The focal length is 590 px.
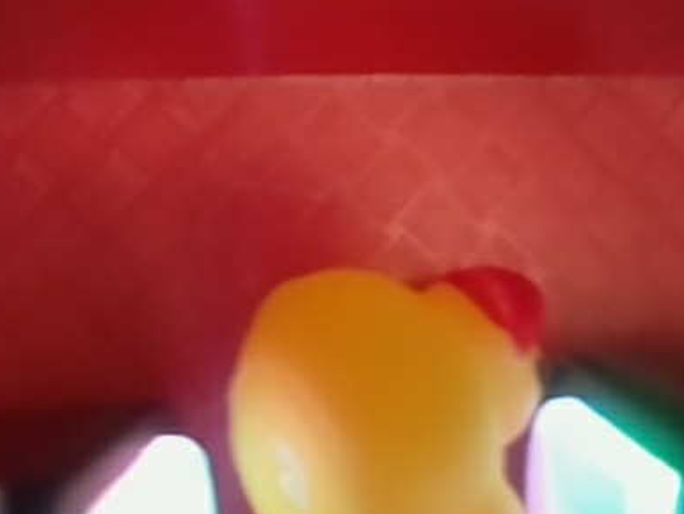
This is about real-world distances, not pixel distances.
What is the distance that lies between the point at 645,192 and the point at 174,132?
2.31 inches

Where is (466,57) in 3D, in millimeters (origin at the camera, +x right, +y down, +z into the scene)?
(15, -24, 69)

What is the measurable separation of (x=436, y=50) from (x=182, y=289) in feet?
0.135

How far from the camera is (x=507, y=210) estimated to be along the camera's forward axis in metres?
0.071

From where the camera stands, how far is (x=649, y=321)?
7.1cm

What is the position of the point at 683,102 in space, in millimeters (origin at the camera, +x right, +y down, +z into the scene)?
(44, -20, 72)

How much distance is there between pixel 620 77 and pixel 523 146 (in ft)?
0.053

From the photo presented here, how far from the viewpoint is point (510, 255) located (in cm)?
7.1

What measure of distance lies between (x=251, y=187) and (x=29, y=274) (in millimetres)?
28

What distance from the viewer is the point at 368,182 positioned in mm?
71

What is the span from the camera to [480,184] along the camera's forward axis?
0.071 m

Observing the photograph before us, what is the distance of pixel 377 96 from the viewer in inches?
2.78

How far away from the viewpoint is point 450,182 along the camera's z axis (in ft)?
0.232

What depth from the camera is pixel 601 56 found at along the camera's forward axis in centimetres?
6.9

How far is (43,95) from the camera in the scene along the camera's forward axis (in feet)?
0.229

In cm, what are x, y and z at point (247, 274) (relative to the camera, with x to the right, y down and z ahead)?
(-1.1, 0.2, 7.0)

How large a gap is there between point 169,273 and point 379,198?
26 millimetres
